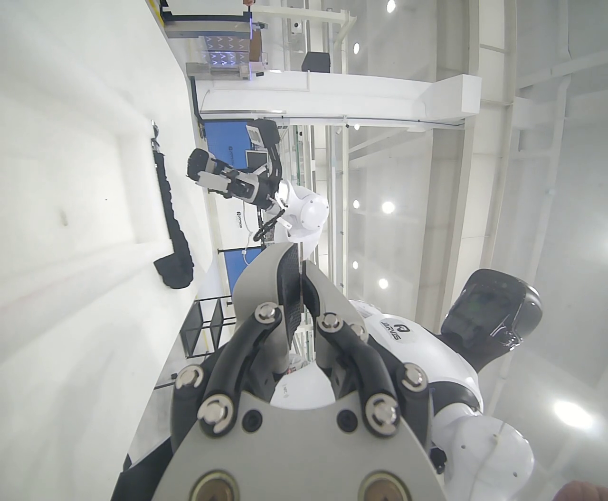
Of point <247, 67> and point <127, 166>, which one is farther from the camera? point <247, 67>
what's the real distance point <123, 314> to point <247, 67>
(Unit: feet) 15.7 ft
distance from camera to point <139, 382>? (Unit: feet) 0.9 ft
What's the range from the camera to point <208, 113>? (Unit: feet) 13.4 ft
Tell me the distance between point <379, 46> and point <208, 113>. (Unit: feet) 11.5 ft
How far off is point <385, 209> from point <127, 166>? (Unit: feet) 17.8 ft
